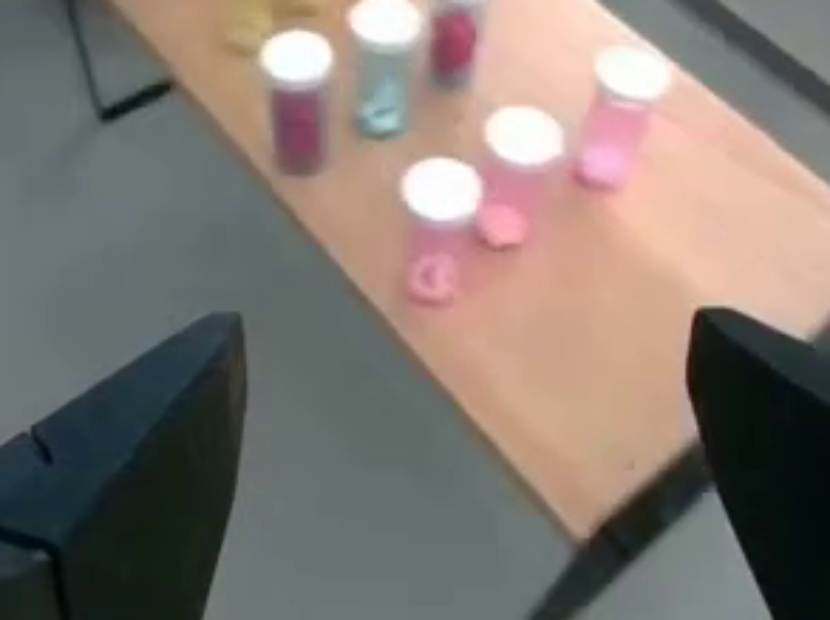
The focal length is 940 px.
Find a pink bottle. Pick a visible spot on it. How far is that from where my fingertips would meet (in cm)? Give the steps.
Where the fingertips would meet: pixel (491, 362), depth ~ 10.9 cm
Pink bottle: pixel (630, 69), depth ~ 36.8 cm
Ahead = object depth - fingertip depth = 36.8 - 10.9 = 25.9 cm
Right of the fingertips ~ 8.0 cm
Down from the fingertips ~ -7.2 cm
Total distance = sqrt(ahead**2 + right**2 + down**2) = sqrt(25.9**2 + 8.0**2 + (-7.2)**2) = 28.0 cm
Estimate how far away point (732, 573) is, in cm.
45.2
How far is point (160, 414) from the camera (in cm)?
7.8
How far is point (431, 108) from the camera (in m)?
0.427
